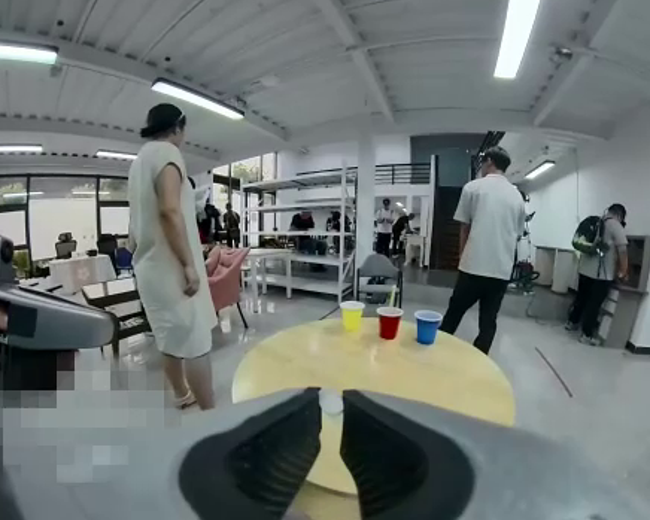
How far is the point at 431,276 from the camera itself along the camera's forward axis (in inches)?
162.09

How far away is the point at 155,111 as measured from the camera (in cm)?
89.2

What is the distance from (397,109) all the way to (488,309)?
124.35 inches

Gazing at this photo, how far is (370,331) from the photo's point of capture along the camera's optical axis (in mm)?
662

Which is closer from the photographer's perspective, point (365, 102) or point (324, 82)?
point (324, 82)

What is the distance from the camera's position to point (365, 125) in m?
3.37

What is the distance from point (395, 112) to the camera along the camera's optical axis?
3.13 m

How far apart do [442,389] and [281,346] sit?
0.40m

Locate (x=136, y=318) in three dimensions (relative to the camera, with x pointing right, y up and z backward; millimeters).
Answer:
(-1680, -487, -1621)

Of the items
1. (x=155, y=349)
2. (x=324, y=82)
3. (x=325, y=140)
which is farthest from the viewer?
(x=325, y=140)

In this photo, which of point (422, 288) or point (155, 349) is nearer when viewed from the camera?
point (155, 349)

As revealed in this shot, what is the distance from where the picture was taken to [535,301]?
2.54 m

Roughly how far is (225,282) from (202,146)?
3.94 metres

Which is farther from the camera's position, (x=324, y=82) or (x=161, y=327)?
(x=324, y=82)

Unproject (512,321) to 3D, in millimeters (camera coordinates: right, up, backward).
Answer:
(2577, -795, -2503)

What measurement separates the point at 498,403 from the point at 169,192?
127.6cm

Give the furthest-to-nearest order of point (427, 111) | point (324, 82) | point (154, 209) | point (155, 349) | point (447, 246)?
point (447, 246) → point (427, 111) → point (324, 82) → point (155, 349) → point (154, 209)

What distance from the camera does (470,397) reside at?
34.2 cm

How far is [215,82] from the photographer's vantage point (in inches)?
91.78

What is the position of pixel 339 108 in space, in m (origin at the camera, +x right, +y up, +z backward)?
(0.215, 2.357, -3.173)

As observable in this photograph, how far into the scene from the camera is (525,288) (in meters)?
3.03

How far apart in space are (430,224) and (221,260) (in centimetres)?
439.0

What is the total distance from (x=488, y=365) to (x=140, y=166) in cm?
146.8
